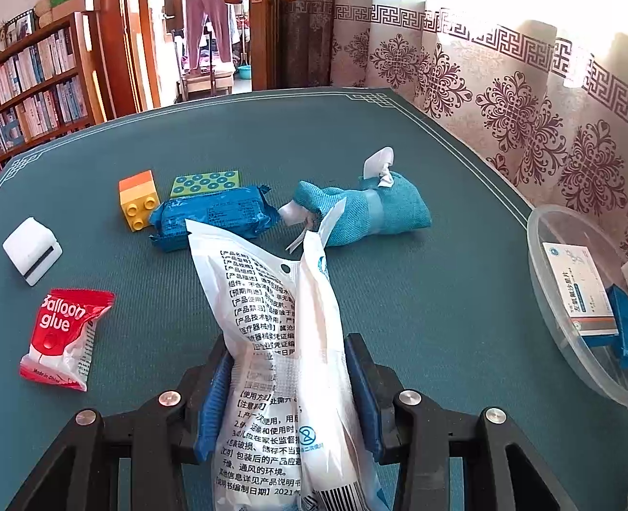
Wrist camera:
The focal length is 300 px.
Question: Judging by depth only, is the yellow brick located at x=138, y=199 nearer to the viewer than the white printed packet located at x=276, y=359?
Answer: no

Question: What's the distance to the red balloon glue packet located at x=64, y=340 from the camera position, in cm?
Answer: roughly 12.5 cm

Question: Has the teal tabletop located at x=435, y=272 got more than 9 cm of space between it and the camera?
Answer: yes

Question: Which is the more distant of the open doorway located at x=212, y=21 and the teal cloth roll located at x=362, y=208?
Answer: the open doorway

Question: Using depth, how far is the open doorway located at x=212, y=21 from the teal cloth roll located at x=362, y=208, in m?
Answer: roughly 2.769 m

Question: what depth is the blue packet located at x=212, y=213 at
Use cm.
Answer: roughly 20.7 cm

